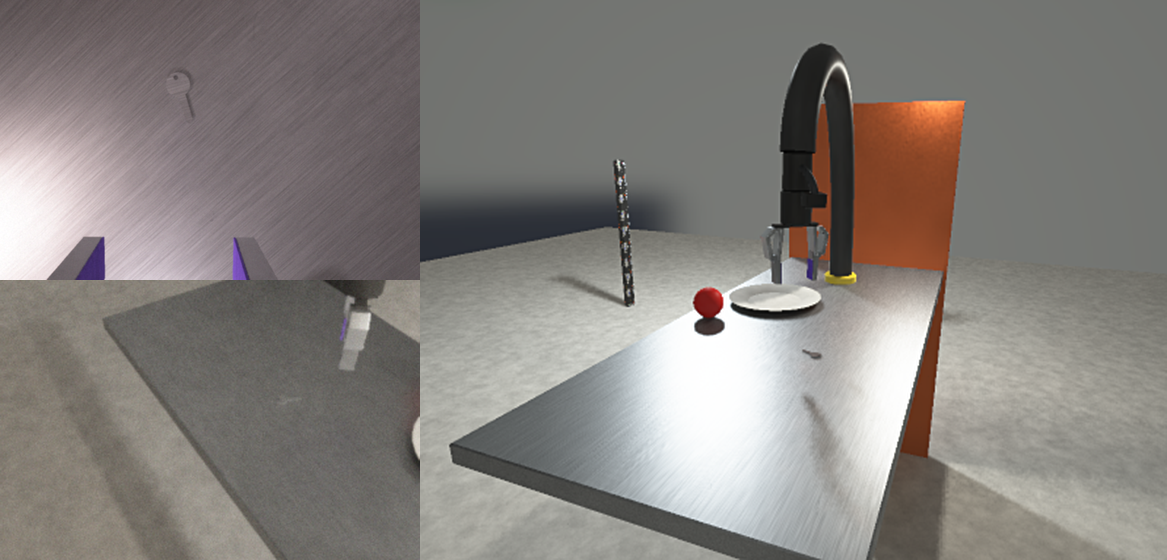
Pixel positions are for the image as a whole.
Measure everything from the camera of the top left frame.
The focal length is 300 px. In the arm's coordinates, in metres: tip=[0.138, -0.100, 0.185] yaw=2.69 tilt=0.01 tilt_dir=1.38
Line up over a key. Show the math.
Key: pixel (180, 92)
Spot straight below the gripper: (178, 185)
Error right in the picture ≈ 0.002 m
Error up in the picture ≈ 0.082 m
Picture right, in the arm's axes = (cos(yaw), sin(yaw)) = (cos(2.69), sin(2.69)) = (-0.900, 0.436)
Picture up, in the arm's axes = (-sin(yaw), cos(yaw)) = (-0.436, -0.900)
Move = error right × picture right + error up × picture up = 0.002 × (-0.900, 0.436) + 0.082 × (-0.436, -0.900) = (-0.038, -0.073) m
New position = tip + move = (0.138, -0.100) + (-0.038, -0.073) = (0.100, -0.173) m
Distance to move = √((-0.038)² + (-0.073)²) = 0.082 m
Lined up already (within 0.02 m)? 0.082 ≥ 0.02, so no
